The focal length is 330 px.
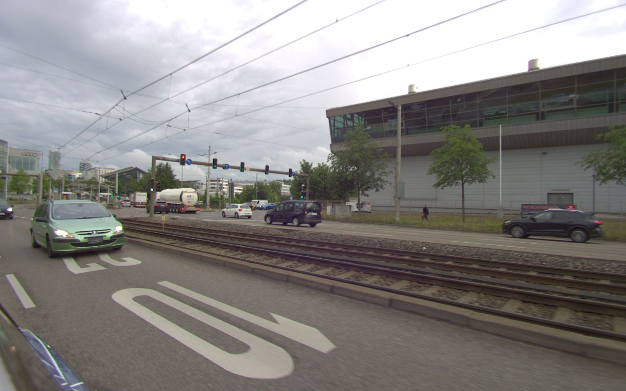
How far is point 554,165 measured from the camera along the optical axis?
123 ft

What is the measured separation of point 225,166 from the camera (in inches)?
1315

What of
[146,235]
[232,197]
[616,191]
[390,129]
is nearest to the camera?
[146,235]

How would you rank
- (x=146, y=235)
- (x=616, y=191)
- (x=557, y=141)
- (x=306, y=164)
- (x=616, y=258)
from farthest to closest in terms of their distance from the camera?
1. (x=306, y=164)
2. (x=557, y=141)
3. (x=616, y=191)
4. (x=146, y=235)
5. (x=616, y=258)

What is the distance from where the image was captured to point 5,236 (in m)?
14.4

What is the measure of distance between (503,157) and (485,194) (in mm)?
4902

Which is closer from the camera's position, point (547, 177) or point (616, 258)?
point (616, 258)

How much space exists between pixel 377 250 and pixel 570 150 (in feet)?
124

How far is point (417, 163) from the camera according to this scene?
155 feet

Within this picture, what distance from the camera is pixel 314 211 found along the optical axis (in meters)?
21.0

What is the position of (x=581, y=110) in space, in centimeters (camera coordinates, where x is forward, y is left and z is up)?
(3290, -2763, 820)

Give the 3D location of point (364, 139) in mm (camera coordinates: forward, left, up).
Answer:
(34920, -5984, 5748)

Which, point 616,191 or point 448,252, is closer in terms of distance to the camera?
point 448,252

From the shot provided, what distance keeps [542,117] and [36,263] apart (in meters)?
42.7

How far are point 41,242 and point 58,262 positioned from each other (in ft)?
6.44

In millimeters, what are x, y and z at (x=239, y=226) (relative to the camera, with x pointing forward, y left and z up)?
(19245, 4076, -1875)

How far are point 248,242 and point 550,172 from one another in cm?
3918

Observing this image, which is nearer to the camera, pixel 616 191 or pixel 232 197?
pixel 616 191

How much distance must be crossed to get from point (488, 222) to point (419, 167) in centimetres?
1655

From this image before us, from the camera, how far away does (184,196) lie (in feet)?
139

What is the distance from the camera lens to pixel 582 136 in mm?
34310

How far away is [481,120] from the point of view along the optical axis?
38435mm

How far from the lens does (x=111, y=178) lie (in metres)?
71.8
